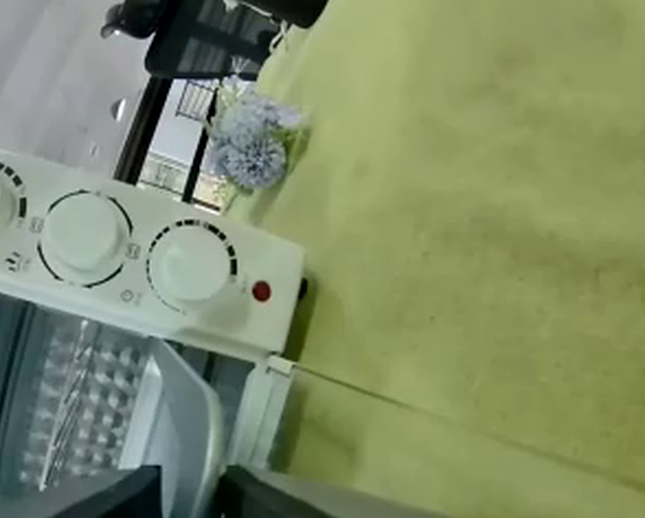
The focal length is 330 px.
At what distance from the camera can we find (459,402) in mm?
129

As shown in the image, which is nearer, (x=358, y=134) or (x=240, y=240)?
(x=240, y=240)

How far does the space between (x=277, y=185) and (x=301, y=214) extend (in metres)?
0.090

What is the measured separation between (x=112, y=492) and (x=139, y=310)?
0.112 meters

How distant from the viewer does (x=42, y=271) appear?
13.1cm

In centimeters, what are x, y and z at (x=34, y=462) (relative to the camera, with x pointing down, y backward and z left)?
(26.3, -26.6, 35.0)

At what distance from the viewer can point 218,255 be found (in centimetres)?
17.5

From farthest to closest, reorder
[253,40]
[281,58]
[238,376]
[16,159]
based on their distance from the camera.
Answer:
[253,40], [281,58], [238,376], [16,159]

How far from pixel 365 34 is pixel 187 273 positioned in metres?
0.286

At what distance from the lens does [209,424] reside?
0.314ft

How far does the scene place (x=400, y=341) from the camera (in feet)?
0.548

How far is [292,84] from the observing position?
453mm

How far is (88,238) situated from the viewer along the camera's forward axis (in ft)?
0.462

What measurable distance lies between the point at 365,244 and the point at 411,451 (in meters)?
0.122

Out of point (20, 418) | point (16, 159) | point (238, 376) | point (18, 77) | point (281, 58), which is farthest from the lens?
point (18, 77)

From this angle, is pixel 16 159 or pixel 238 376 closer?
pixel 16 159

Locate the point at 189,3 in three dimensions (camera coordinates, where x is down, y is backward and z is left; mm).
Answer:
(-766, -826, 316)

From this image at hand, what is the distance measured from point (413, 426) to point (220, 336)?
0.371ft

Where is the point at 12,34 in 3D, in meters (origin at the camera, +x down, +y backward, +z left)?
(-3.123, -2.638, 3.480)

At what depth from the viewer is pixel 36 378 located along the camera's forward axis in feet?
0.932

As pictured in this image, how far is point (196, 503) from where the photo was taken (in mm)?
82

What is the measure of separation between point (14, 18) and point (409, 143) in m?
5.280

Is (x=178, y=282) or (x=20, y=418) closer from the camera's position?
(x=178, y=282)
